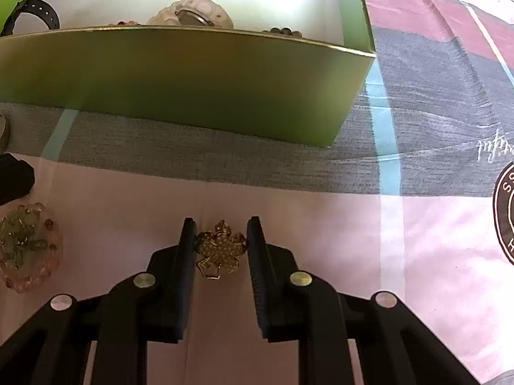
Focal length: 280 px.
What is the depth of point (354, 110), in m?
0.16
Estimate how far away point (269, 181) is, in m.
0.14
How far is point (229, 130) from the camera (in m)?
0.16
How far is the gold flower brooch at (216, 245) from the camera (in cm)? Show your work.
Real size: about 2.2 cm
Opposite edges: (207, 230), (233, 272)
Size in pixels = sqrt((233 - 207)^2 + (272 - 230)^2) = 49 px
Depth = focal length * real size / size in pixels = 280 * 2.2 / 49 = 12.6 cm
